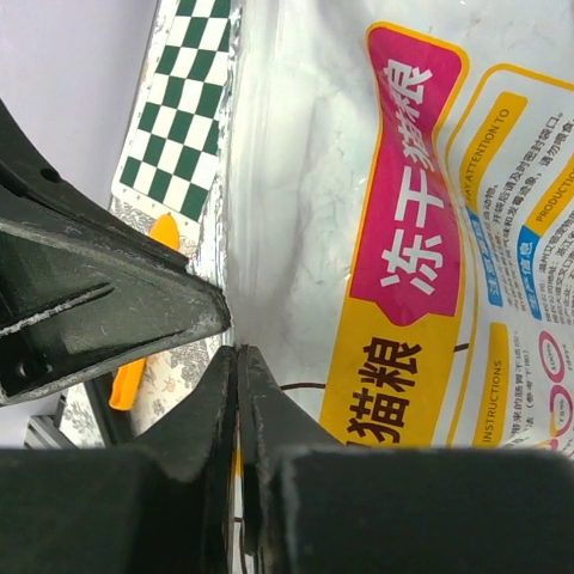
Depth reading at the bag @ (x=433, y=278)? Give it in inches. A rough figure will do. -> 6 inches
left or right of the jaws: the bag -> right
